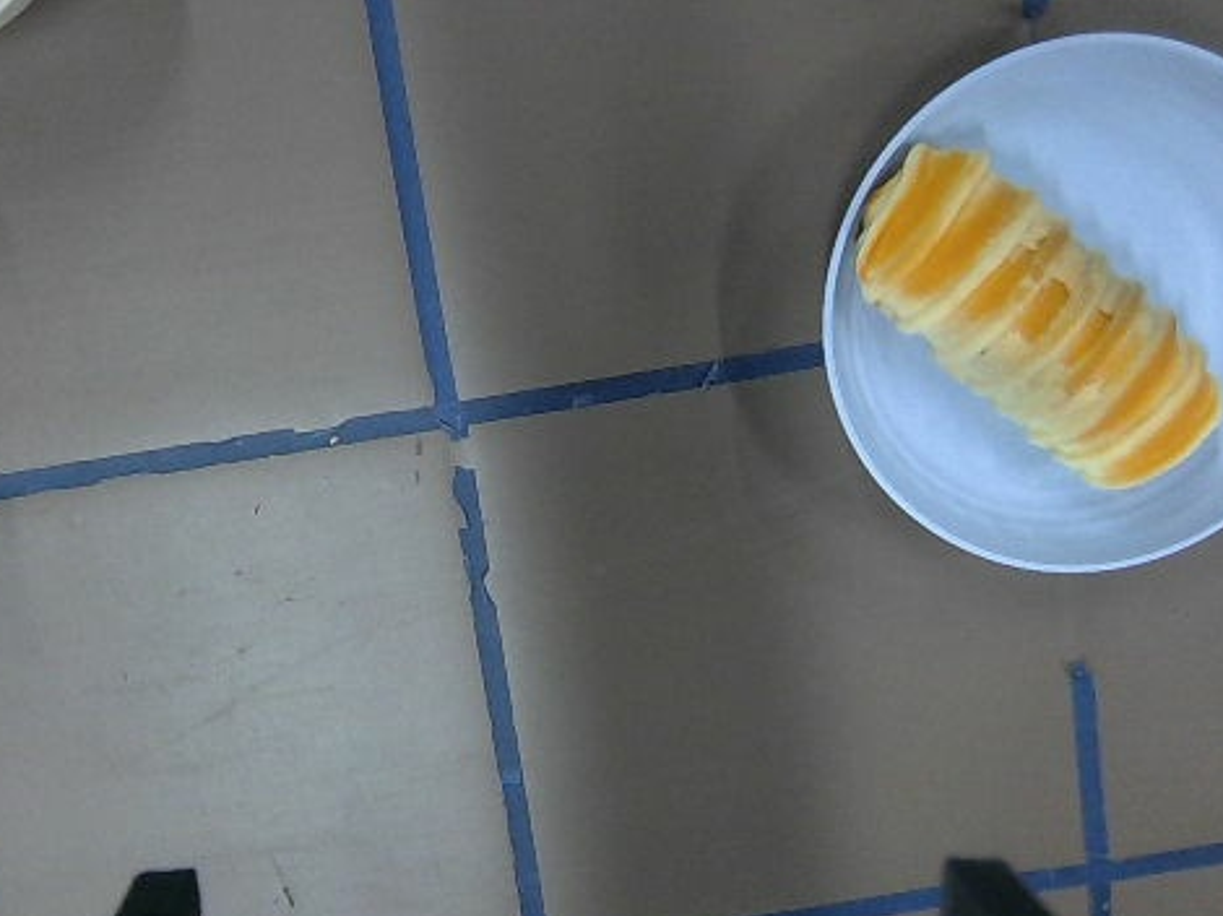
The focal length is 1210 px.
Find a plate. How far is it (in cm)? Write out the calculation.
Pixel: (1146, 136)
Opposite edges: (1057, 40), (1057, 571)
Size in the image = 571 − 40 = 531 px
Real size ≈ 19.9 cm
Depth = focal length × real size / size in the image = 1210 × 19.9 / 531 = 45.3 cm
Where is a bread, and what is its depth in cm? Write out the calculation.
Pixel: (1029, 318)
Opposite edges: (880, 190), (1192, 450)
Size in the image = √((1192 − 880)² + (450 − 190)²) = 406 px
Real size ≈ 14.9 cm
Depth = focal length × real size / size in the image = 1210 × 14.9 / 406 = 44.4 cm
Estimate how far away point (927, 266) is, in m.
0.43
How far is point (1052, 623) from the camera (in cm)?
49.8
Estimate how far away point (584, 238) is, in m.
0.47
